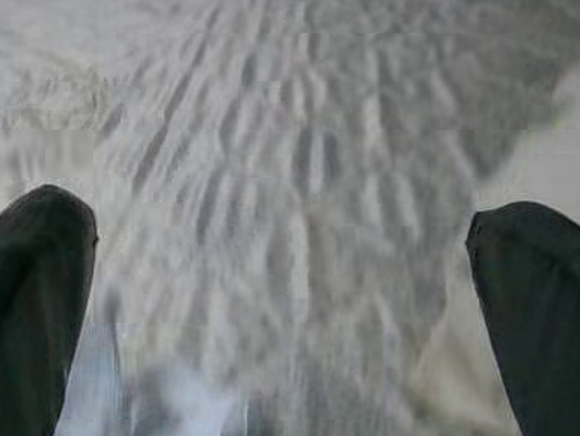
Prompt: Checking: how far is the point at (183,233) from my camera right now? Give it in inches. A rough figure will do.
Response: ~17 in

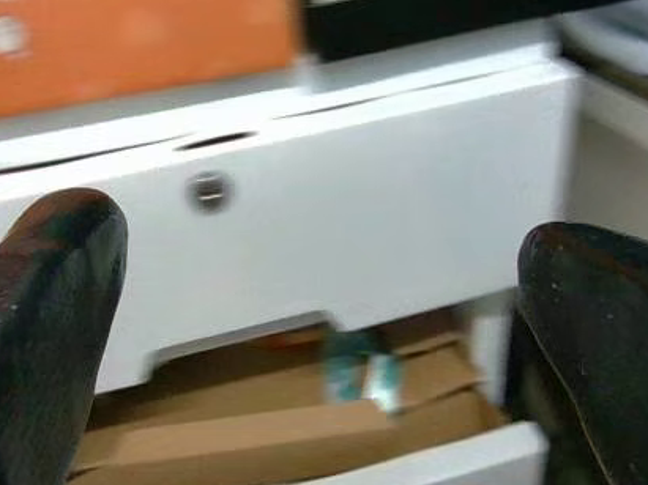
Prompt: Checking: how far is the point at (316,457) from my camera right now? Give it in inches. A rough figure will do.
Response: ~19 in

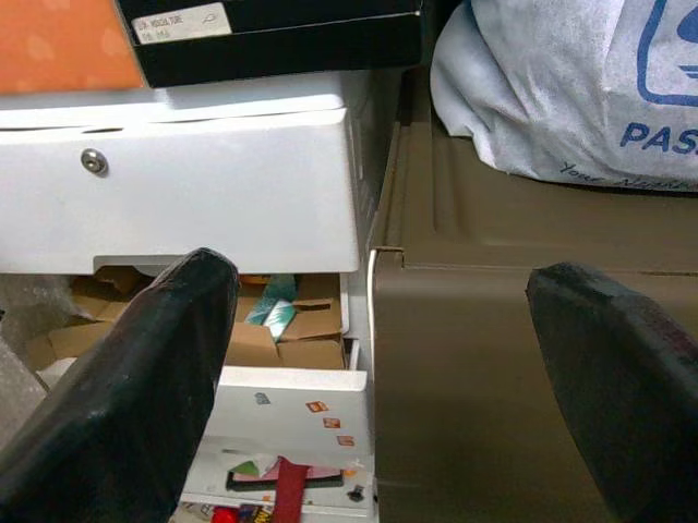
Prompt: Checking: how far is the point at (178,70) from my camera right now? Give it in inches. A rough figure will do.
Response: ~12 in

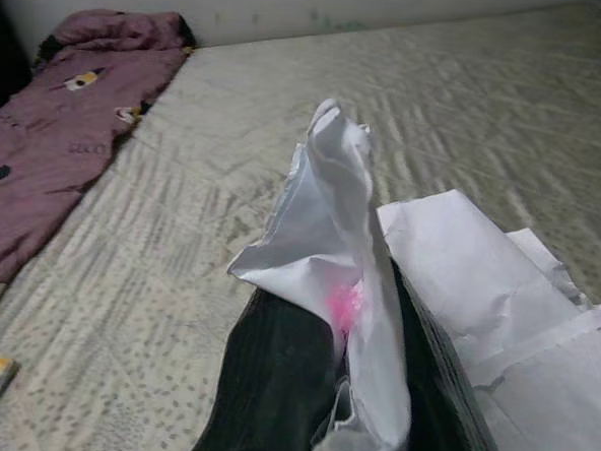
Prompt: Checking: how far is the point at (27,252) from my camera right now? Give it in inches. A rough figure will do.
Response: ~23 in

